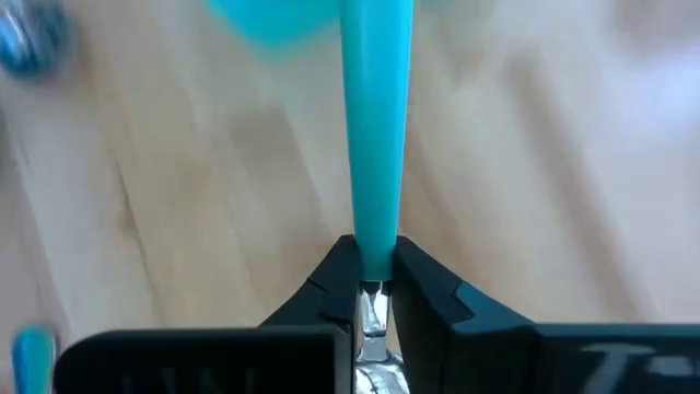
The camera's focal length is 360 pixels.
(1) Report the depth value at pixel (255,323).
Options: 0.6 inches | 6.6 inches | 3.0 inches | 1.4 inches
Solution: 6.6 inches
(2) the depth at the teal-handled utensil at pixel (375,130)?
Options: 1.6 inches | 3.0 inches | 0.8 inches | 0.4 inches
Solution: 3.0 inches
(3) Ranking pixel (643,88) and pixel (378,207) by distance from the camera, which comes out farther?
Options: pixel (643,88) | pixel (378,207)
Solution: pixel (643,88)
